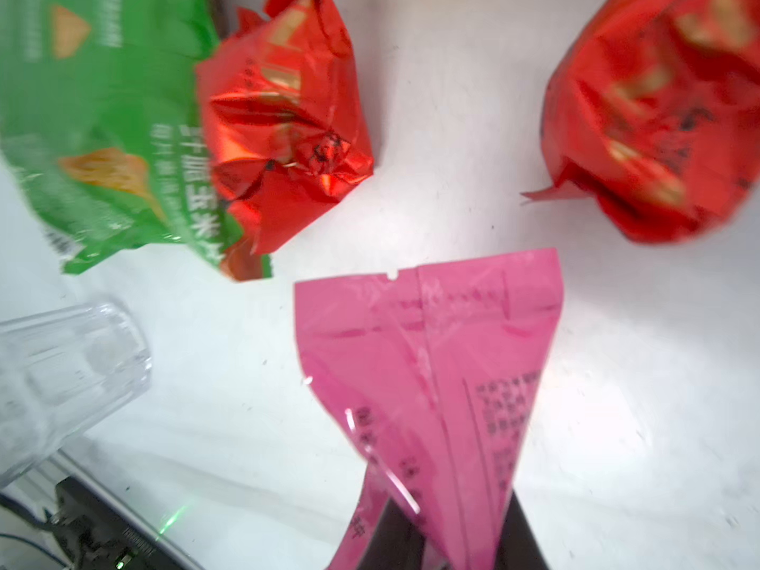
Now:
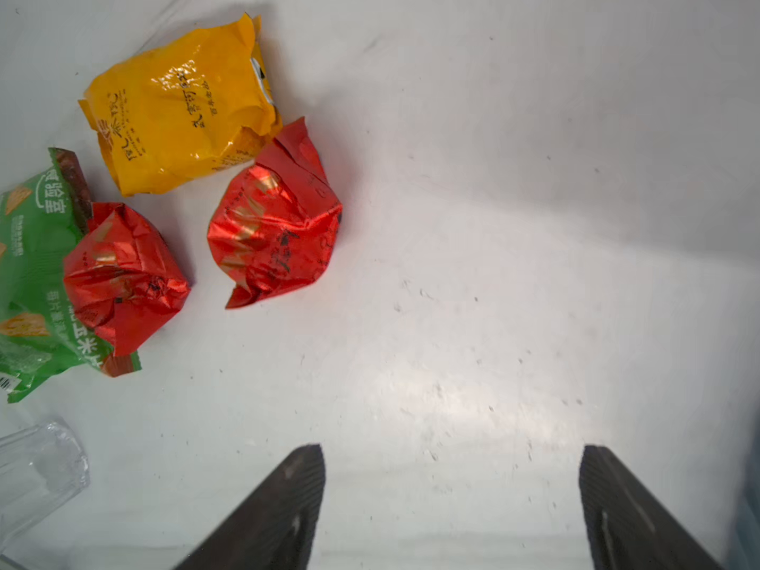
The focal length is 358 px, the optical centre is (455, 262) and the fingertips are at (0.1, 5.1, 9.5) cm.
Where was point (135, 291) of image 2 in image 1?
[296, 156]
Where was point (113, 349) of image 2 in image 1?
[245, 240]
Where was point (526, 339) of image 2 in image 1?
out of view
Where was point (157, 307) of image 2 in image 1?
[314, 190]
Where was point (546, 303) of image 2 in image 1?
out of view
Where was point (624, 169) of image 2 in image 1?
out of view
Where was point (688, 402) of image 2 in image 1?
out of view
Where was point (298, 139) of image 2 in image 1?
out of view
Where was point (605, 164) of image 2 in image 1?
out of view
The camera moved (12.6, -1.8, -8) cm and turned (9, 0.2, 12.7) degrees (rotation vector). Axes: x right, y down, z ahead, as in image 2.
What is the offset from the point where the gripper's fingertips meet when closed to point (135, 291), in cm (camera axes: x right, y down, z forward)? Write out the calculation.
Match in image 1: (296, 156)
Lens distortion: small
Corrected for the turn = (296, 156) rotated by (-9, -0.2, -12.7) degrees = (286, 251)
Disparity in x = 286 - 135 = 151 px
Pixels from centre = 286 - 455 = -169 px
Depth = (focal length * move right - pixels from centre * move ahead) / disparity = (358 * 12.6 - (-169) * (-8)) / 151 = (4510.8 - 1352) / 151 = 3158.8 / 151 = 20.9 cm
Right of the camera = (x - centre x) * depth / focal length = (135 - 455) * 20.9 / 358 = -18.7 cm
Down from the camera = (y - centre y) * depth / focal length = (291 - 262) * 20.9 / 358 = 1.7 cm
From the fingertips = (right, down, depth) - fingertips = (-18.7, 1.7, 20.9) - (0.1, 5.1, 9.5) = (-18.8, -3.4, 11.4) cm
Between the fingers? no
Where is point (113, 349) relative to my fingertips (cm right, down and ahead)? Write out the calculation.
Match in image 1: (245, 240)
Lens distortion: small
Corrected for the turn = (245, 240) rotated by (-9, -0.2, -12.7) degrees = (247, 344)
Disparity in x = 247 - 113 = 134 px
Pixels from centre = 247 - 455 = -208 px
Depth = (focal length * move right - pixels from centre * move ahead) / disparity = (358 * 12.6 - (-208) * (-8)) / 134 = (4510.8 - 1664) / 134 = 2846.8 / 134 = 21.2 cm
Right of the camera ≈ -20.3 cm
Down from the camera ≈ 4.8 cm
From the fingertips = (right, down, depth) - fingertips = (-20.3, 4.8, 21.2) - (0.1, 5.1, 9.5) = (-20.4, -0.3, 11.7) cm
Between the fingers? no
